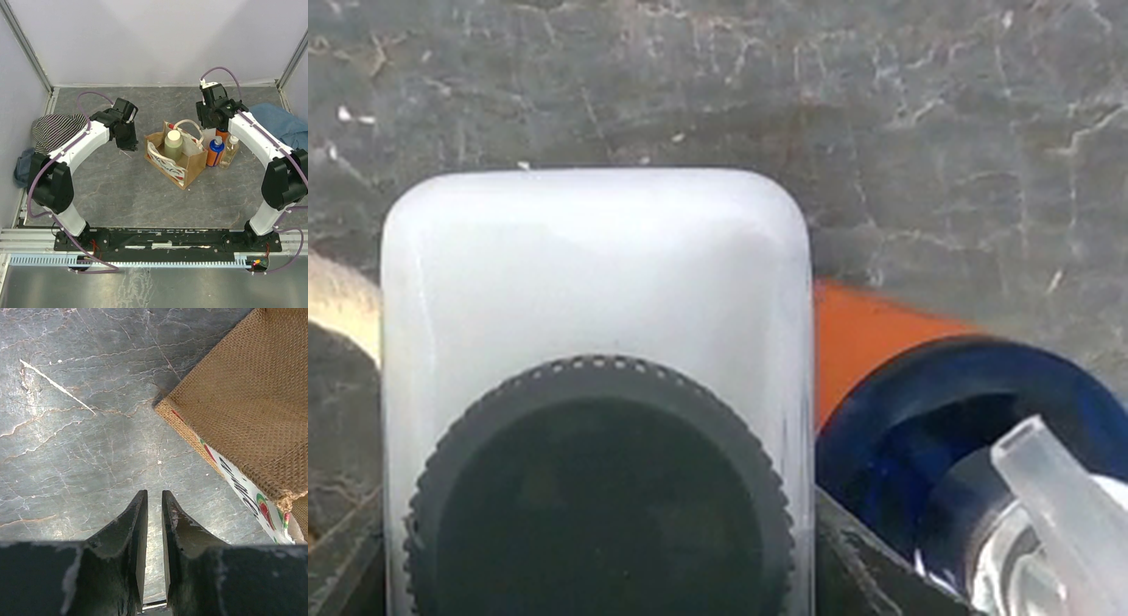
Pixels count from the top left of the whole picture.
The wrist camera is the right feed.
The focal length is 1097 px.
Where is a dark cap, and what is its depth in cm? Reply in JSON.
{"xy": [603, 553], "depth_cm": 10.6}
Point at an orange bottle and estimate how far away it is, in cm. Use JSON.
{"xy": [852, 337], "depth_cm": 19.3}
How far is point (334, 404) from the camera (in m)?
0.292
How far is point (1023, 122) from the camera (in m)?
0.295
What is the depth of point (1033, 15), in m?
0.290
